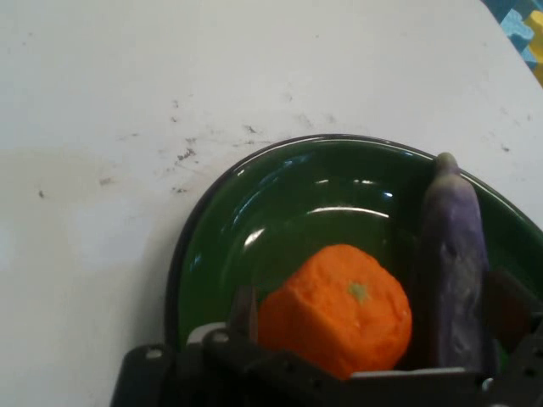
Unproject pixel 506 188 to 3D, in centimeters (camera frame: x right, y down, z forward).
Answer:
(16.3, -1.0, 36.1)

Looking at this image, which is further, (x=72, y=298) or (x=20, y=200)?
(x=20, y=200)

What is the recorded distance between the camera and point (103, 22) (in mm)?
339

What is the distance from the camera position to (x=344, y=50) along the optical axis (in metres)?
0.407

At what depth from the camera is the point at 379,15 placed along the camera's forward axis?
45.7 cm

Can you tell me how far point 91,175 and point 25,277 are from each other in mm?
63

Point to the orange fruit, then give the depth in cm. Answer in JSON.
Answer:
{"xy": [340, 306], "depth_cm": 20.1}

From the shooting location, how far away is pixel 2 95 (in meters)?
0.279

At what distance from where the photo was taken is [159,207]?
0.265 metres

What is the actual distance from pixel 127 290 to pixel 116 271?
0.011m

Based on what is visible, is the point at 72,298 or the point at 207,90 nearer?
the point at 72,298

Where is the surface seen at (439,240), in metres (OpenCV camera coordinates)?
(0.084, 0.019, 0.258)

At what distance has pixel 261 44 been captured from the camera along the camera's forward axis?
1.239ft

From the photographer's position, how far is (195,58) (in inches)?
13.60

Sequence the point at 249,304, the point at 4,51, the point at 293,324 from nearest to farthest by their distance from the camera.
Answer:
the point at 249,304
the point at 293,324
the point at 4,51

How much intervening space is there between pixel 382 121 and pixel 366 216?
9.7cm

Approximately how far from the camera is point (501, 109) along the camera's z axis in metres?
0.422

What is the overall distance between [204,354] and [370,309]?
0.317ft
